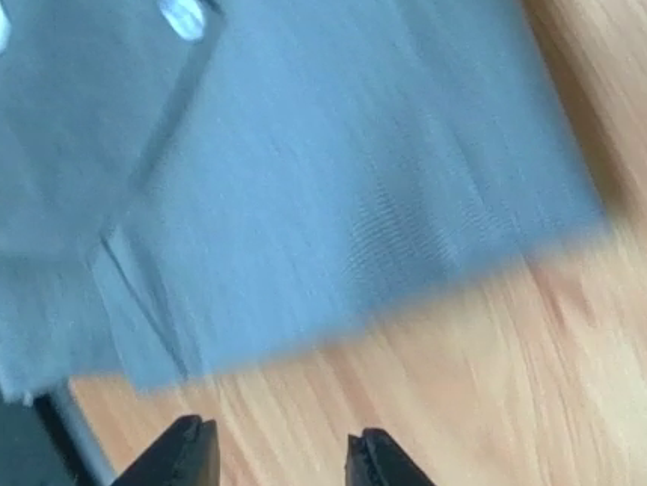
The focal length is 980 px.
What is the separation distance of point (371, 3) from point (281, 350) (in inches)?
4.61

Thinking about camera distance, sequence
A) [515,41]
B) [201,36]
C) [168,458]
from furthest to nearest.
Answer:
1. [201,36]
2. [515,41]
3. [168,458]

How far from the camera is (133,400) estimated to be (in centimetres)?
35.9

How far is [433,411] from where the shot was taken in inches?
11.19

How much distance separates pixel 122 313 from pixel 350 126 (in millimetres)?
106

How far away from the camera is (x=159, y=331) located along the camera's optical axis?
30.9 cm

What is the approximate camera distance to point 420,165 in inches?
10.00

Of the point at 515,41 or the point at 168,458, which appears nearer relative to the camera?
the point at 168,458

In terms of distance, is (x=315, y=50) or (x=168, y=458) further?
(x=315, y=50)

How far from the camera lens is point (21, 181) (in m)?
0.297

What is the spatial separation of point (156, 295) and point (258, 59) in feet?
0.278

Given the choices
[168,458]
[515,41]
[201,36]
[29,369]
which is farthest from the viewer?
[29,369]

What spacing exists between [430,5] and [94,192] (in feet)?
0.384

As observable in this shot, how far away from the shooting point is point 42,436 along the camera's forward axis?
394 millimetres

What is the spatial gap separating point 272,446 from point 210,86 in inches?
4.89

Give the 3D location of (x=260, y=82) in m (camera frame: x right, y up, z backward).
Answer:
(-0.017, 0.042, -0.263)

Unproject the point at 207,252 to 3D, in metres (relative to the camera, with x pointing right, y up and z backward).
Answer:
(-0.035, -0.003, -0.288)

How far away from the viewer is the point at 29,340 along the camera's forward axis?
32.7 cm

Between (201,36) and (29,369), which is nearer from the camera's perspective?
(201,36)

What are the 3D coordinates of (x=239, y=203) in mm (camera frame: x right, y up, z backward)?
(-24, 11, -277)

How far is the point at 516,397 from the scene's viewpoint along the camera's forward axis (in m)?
0.269

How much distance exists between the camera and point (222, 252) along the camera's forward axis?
0.287 metres

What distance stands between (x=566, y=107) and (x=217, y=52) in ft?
0.302
